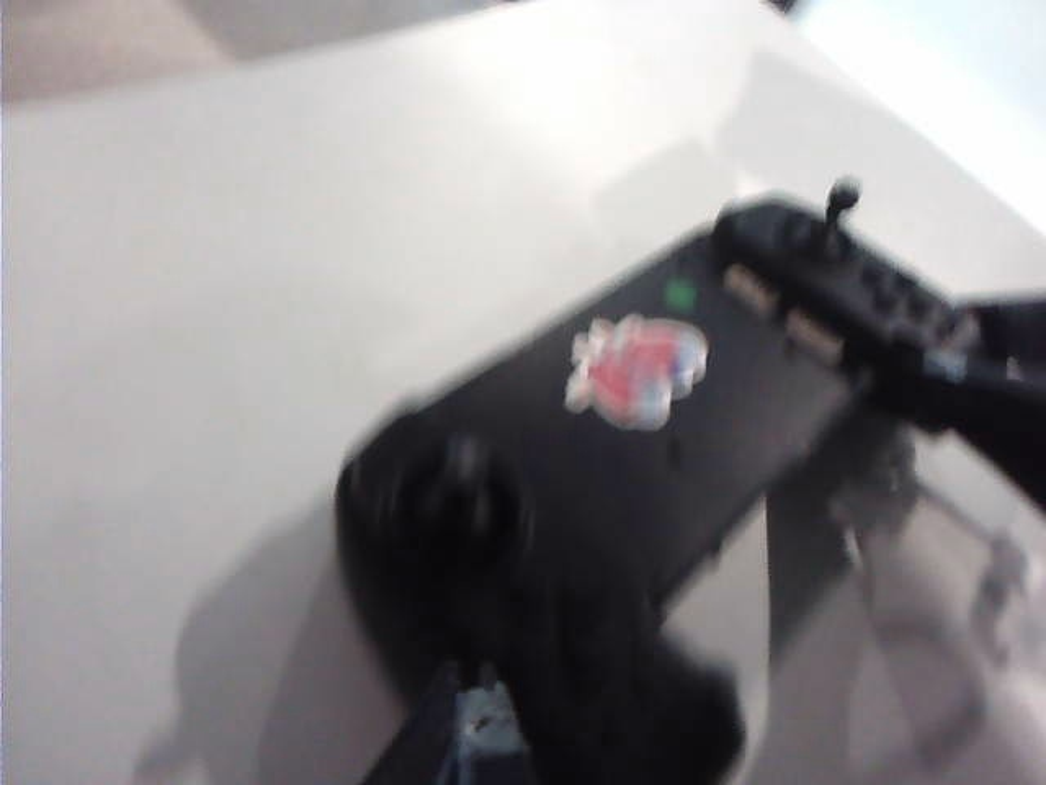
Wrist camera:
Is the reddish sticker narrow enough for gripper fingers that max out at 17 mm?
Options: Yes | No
No
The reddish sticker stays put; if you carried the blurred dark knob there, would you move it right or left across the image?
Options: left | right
right
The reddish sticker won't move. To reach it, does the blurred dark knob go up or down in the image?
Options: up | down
up
